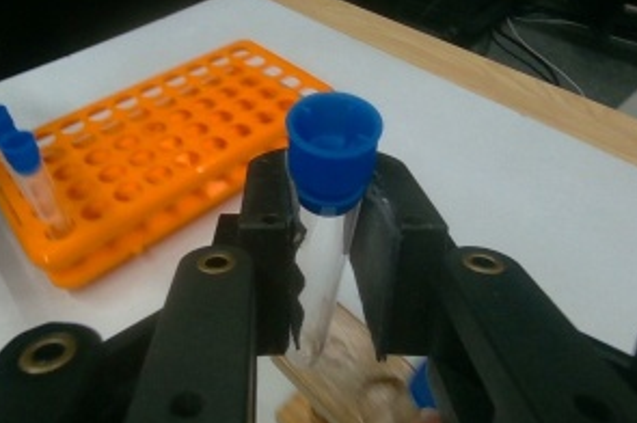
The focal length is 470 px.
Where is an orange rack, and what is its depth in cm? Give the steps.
Pixel: (147, 154)
Edges: (13, 230), (307, 73)
Span in the image = √((307 - 13)² + (230 - 73)²) = 333 px
True span ≈ 23.8 cm
Distance = focal length · true span / span in the image = 470 · 23.8 / 333 = 33.6 cm
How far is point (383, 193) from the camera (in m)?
0.082
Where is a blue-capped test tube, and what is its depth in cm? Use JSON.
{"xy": [331, 119], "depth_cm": 7.8}
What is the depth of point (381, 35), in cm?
56.4
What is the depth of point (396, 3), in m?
1.571
